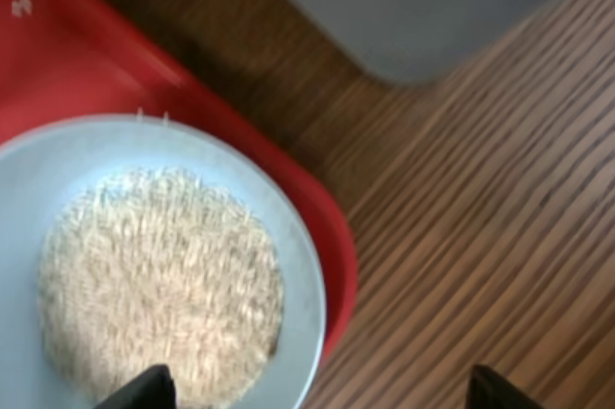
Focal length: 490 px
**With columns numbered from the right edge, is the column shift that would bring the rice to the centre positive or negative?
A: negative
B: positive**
A: negative

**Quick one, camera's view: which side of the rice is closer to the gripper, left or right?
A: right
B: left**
A: right

